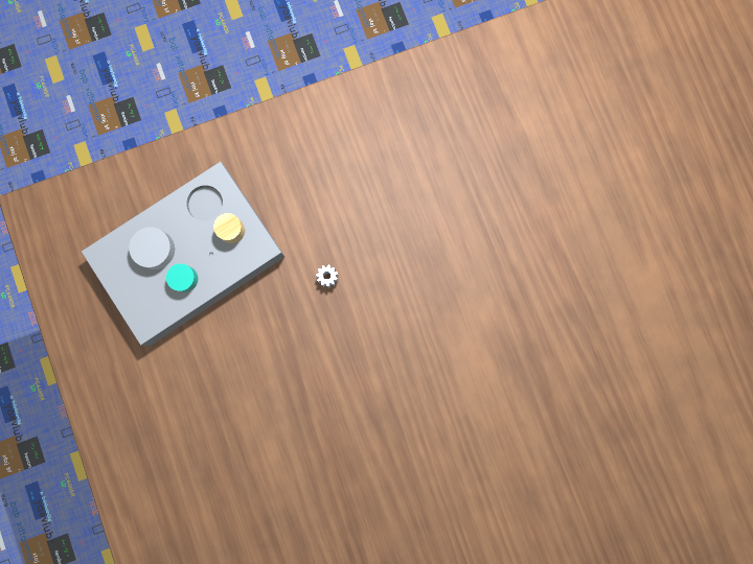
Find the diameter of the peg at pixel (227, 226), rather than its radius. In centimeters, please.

About 3 cm

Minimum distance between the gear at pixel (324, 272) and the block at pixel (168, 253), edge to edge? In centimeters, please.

About 5 cm

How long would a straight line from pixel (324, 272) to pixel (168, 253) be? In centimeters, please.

About 20 cm

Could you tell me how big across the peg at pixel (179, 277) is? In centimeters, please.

About 3 cm

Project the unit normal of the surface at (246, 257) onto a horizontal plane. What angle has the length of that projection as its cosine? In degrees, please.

About 90°

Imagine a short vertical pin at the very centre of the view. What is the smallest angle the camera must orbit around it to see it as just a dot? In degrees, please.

About 6°

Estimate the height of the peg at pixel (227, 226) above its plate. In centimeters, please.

About 3 cm

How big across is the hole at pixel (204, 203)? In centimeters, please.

About 5 cm

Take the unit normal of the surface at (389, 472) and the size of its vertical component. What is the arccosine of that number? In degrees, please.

About 0°

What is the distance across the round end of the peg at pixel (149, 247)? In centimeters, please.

About 5 cm

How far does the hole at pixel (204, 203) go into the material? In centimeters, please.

About 1 cm

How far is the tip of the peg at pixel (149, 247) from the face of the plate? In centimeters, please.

About 2 cm

